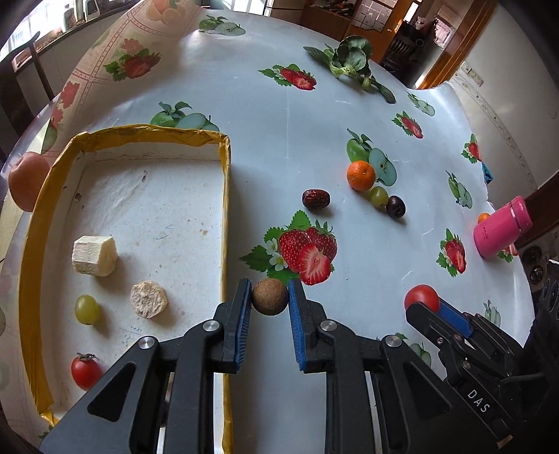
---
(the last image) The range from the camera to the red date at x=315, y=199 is 0.211 meters.
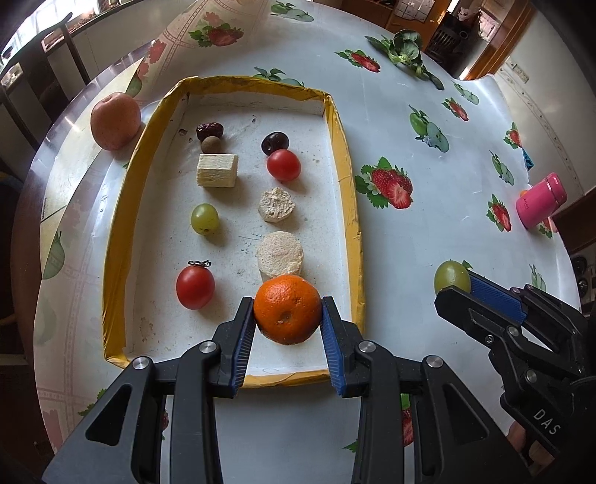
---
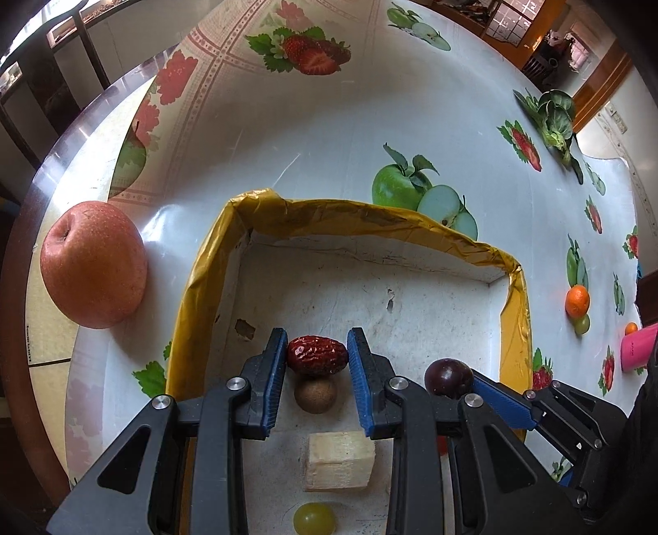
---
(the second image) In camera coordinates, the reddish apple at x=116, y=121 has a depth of 0.175 meters.
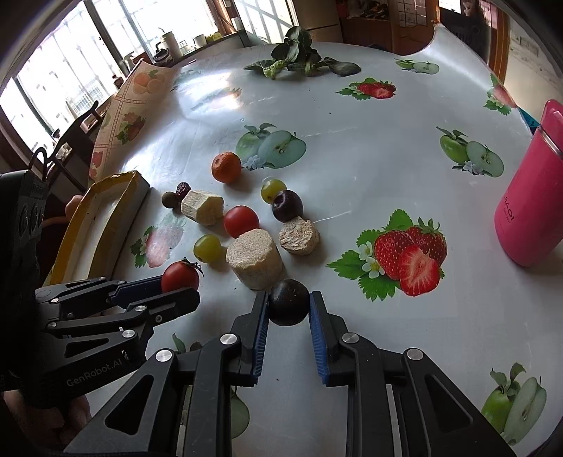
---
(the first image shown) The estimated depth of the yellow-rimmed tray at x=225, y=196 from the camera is 0.159 meters.
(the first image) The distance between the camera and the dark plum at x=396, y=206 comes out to 0.225 meters.
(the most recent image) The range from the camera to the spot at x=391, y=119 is 0.216 meters.
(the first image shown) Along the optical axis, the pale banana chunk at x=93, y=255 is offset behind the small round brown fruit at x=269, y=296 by 0.020 meters.
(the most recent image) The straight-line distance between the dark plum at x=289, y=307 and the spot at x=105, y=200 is 0.437 meters.
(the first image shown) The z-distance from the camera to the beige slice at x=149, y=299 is 0.139 meters.
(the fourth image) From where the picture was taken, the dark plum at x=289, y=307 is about 0.113 meters away.
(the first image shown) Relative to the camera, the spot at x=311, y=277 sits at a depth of 0.191 meters.
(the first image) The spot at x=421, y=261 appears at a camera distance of 0.221 meters.
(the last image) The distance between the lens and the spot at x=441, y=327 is 0.110 meters.
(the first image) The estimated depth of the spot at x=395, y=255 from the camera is 0.218 meters.
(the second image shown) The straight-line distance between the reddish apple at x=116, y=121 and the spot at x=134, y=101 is 0.040 meters.
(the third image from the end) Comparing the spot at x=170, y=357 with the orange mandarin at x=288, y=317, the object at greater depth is the spot at x=170, y=357.
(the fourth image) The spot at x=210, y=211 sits 0.200 meters from the camera.
